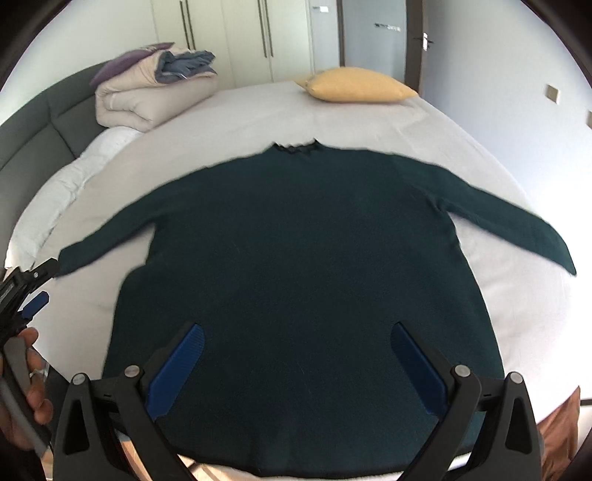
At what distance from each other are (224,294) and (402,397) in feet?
0.698

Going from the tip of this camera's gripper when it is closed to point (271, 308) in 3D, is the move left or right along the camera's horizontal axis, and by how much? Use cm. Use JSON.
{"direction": "left", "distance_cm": 2.9}

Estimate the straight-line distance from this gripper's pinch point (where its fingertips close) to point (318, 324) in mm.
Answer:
96

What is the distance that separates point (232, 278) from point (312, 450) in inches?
7.96

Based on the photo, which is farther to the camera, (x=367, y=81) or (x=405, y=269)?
(x=367, y=81)

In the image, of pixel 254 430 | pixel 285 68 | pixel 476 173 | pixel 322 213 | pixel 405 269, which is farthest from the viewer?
pixel 285 68

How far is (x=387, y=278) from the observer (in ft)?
0.821

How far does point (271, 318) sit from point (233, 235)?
139mm

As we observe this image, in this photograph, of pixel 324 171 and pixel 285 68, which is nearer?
pixel 324 171

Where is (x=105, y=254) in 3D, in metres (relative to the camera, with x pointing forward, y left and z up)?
(0.330, 0.381, 0.000)

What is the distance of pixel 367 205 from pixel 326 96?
587 mm

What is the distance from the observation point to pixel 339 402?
6.50 inches

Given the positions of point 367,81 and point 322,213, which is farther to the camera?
point 367,81

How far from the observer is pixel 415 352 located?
0.281 feet

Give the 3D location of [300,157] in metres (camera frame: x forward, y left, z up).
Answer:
(0.435, -0.006, 0.199)

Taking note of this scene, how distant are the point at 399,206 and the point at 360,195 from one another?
63mm

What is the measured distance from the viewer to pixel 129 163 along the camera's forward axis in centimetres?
61.7

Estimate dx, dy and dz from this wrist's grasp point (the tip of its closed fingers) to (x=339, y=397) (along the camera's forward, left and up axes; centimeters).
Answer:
(3.9, -3.5, -8.8)

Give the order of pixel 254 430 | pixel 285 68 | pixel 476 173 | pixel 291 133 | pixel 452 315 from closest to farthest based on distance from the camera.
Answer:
1. pixel 254 430
2. pixel 452 315
3. pixel 476 173
4. pixel 291 133
5. pixel 285 68

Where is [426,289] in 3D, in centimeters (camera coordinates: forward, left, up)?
(23.6, -15.1, -4.1)

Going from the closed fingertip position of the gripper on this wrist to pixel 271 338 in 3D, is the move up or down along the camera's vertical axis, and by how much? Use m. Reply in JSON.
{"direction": "down", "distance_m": 0.044}

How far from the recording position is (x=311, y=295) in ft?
0.784

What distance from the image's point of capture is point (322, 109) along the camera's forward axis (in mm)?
679

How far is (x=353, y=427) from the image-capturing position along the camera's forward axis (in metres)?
0.148

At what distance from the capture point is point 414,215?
0.308 meters

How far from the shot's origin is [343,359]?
0.631ft

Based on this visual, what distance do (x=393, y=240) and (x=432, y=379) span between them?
0.240m
